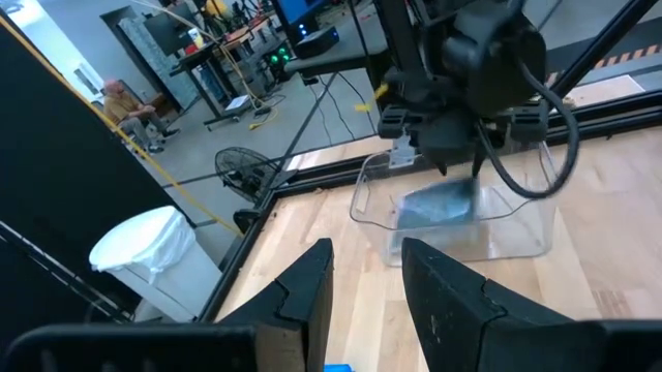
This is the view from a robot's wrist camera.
The tray near (517,223) lies roughly 35.4 cm from the fingertips.
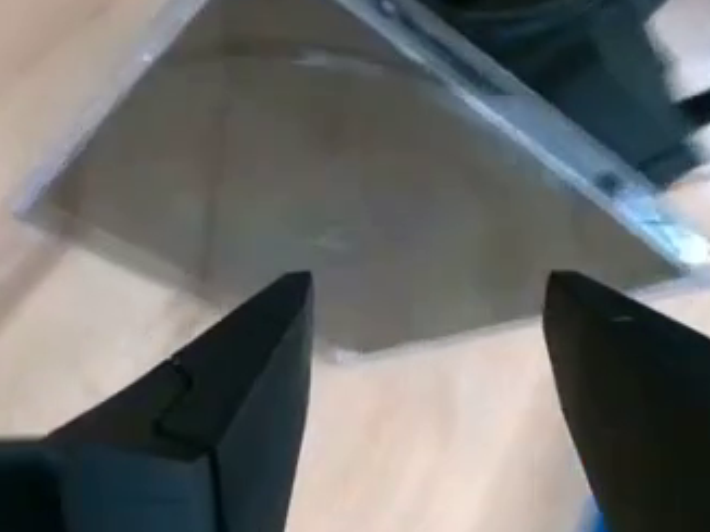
The case near (341,174) lies roughly 6.1 cm from the fingertips.
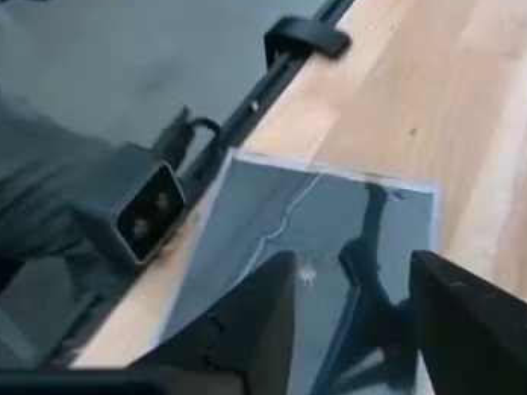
The grey jewel case near (320,274) lies roughly 14.5 cm from the fingertips.
